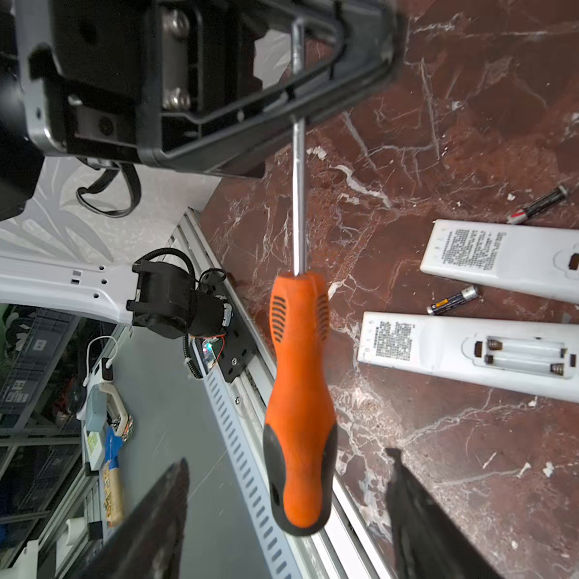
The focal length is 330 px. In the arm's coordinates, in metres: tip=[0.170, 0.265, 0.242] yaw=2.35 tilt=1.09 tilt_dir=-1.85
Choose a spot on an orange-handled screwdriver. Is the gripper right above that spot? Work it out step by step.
Orange-handled screwdriver: pixel (299, 401)
Spot straight below the gripper: (487, 456)
Offset right in the picture ≈ -0.005 m
Offset up in the picture ≈ 0.022 m
Picture right, in the arm's axes = (cos(yaw), sin(yaw)) = (cos(2.35), sin(2.35)) = (-0.703, 0.711)
Picture up, in the arm's axes = (-sin(yaw), cos(yaw)) = (-0.711, -0.703)
Move = offset right × picture right + offset up × picture up = -0.005 × (-0.703, 0.711) + 0.022 × (-0.711, -0.703) = (-0.012, -0.019) m
Target = tip + move = (0.170, 0.265) + (-0.012, -0.019) = (0.158, 0.246) m
Length of the move = √((-0.012)² + (-0.019)²) = 0.022 m
Lined up (within 0.02 m)? 0.022 ≥ 0.02, so no
